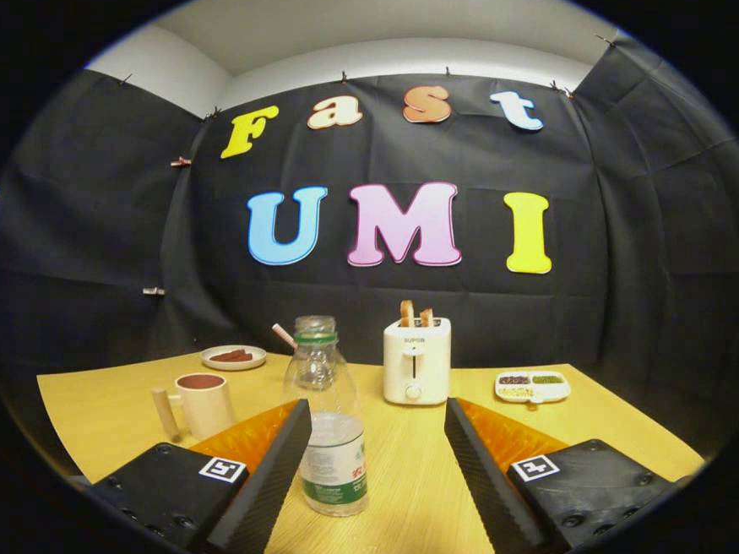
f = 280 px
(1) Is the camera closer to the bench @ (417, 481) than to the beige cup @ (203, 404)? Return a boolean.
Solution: true
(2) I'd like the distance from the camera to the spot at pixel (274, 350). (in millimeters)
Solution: 919 mm from the camera.
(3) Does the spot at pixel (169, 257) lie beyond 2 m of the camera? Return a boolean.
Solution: false
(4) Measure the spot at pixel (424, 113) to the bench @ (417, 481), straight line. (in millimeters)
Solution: Somewhere around 1194 mm.
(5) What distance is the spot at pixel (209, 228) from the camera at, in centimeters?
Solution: Roughly 105 cm from the viewpoint.
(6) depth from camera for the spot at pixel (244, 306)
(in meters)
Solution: About 0.96 m.
